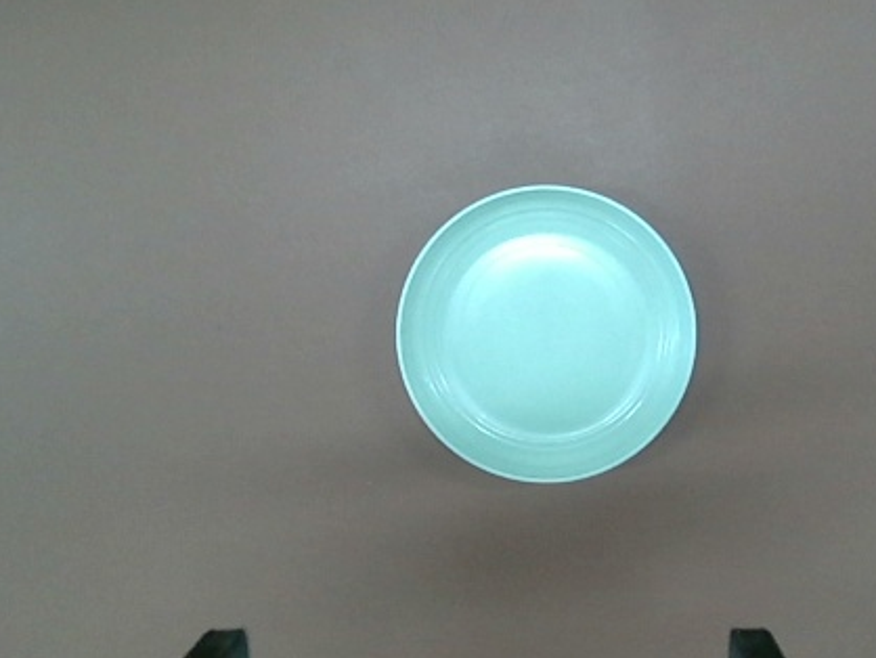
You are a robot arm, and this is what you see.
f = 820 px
the plate at (548, 309) observed depth: 55.0 centimetres
